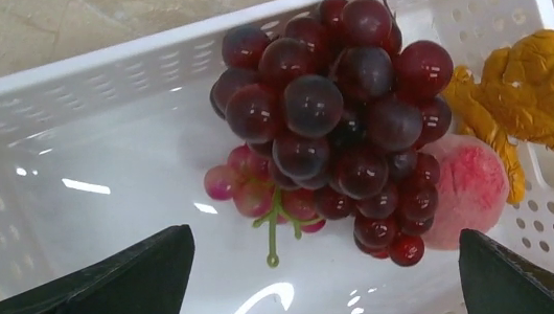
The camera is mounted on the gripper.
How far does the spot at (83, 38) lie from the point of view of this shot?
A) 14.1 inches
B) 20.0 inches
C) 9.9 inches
C
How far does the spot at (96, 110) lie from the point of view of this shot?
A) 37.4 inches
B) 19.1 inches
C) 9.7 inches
C
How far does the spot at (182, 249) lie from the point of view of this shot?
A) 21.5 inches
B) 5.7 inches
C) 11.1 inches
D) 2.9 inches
B
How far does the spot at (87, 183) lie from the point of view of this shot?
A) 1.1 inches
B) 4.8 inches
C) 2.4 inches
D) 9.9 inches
D
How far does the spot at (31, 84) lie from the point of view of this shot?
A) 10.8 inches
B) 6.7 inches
B
